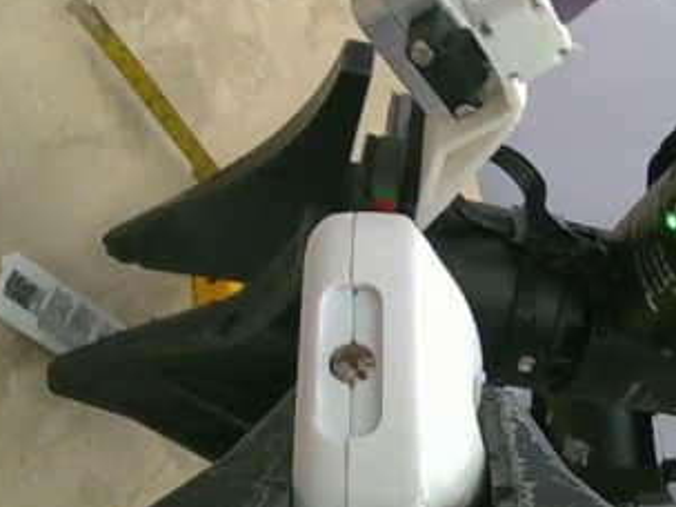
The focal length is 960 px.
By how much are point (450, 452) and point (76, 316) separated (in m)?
0.272

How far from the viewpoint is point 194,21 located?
1.506 feet

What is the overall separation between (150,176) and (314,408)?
0.316 meters

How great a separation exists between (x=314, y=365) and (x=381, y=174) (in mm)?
158

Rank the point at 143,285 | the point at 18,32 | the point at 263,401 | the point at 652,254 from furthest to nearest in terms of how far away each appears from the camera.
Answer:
the point at 143,285 → the point at 18,32 → the point at 263,401 → the point at 652,254

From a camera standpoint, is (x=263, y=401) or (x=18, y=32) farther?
(x=18, y=32)

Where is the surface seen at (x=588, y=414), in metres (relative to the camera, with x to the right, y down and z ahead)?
(0.138, 0.088, 0.511)

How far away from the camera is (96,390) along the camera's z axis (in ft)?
0.996

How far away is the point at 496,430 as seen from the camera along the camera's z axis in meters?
0.118

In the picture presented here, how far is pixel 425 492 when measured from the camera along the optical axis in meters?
0.100

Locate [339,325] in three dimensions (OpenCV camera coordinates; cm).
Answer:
(0.0, 0.8, 10.9)

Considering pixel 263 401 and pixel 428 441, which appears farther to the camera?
pixel 263 401

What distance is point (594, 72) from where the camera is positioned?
0.753m

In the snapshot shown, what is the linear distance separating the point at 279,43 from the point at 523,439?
17.23 inches

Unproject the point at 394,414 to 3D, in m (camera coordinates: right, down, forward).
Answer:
(0.006, 0.017, 0.103)

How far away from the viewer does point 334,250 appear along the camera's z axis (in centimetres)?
11.4

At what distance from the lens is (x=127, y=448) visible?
0.367 meters

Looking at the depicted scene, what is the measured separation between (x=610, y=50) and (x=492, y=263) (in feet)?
1.700

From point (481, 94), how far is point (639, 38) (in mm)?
549

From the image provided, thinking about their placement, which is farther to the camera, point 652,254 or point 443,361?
point 652,254

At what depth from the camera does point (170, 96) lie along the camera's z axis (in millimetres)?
432

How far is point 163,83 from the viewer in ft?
1.407

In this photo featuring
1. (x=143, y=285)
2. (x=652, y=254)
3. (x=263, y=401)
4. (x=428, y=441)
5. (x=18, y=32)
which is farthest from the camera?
(x=143, y=285)
